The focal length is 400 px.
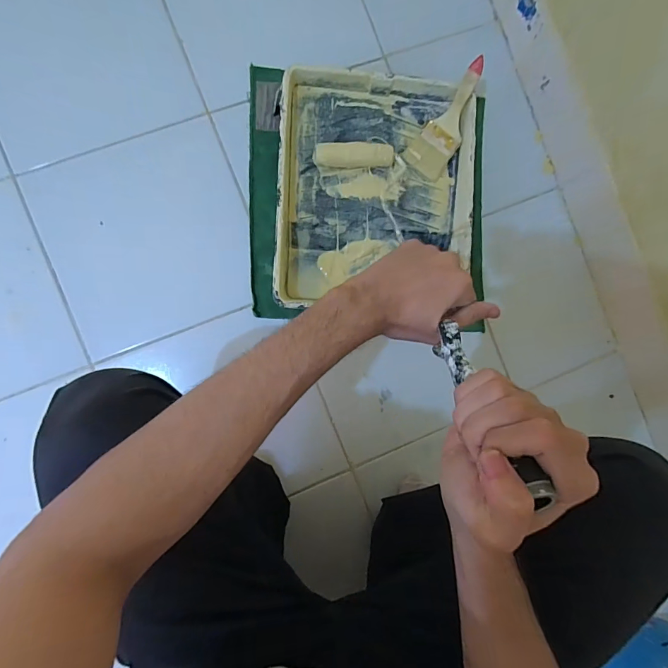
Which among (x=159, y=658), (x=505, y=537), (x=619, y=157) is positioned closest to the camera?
(x=505, y=537)

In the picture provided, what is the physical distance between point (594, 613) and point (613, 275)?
0.499 metres

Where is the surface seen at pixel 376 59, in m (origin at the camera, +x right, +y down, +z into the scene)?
(0.070, -0.447, 0.655)

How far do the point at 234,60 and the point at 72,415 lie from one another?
602mm

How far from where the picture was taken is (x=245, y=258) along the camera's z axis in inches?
24.81

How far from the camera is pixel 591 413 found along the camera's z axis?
713 mm

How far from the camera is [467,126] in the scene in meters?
0.595

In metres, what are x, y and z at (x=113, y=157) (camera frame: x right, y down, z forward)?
(-0.327, -0.262, 0.595)

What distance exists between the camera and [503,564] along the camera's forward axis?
287mm

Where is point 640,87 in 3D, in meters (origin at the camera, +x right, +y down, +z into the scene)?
(0.386, -0.311, 0.508)

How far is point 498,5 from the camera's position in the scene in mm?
661

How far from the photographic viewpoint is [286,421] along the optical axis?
24.67 inches

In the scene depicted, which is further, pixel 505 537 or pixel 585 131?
pixel 585 131

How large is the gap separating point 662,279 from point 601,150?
8.15 inches

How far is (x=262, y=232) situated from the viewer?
622mm

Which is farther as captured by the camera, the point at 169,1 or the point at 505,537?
the point at 169,1

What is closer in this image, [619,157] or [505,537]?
[505,537]

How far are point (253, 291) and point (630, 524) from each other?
0.519 m

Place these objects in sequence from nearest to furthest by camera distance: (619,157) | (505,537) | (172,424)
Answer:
1. (505,537)
2. (172,424)
3. (619,157)

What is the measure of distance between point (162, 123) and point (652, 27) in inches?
25.44

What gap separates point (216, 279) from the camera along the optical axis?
25.54 inches

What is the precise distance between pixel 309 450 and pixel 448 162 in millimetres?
494

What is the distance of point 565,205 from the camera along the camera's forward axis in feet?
2.230
